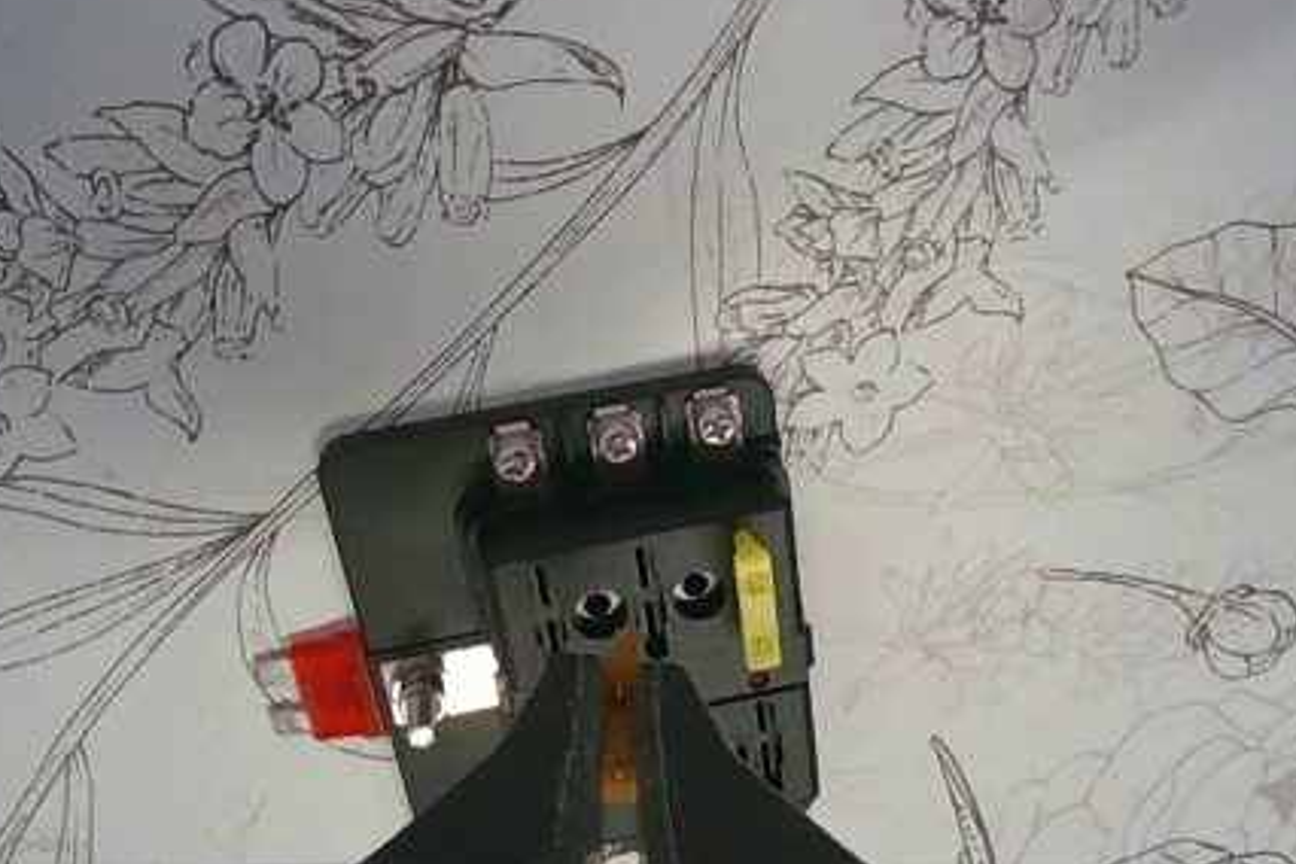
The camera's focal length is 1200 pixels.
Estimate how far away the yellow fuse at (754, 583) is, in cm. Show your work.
True size ≈ 2.1 cm
Edges: (748, 532), (766, 671)
Size in pixels = √((766 − 748)² + (671 − 532)²) = 140 px
Depth = focal length × true size ÷ size in pixels = 1200 × 2.1 ÷ 140 = 18.0 cm
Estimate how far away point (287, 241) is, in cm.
17.0
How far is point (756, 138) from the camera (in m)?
0.173
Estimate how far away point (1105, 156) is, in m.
0.181
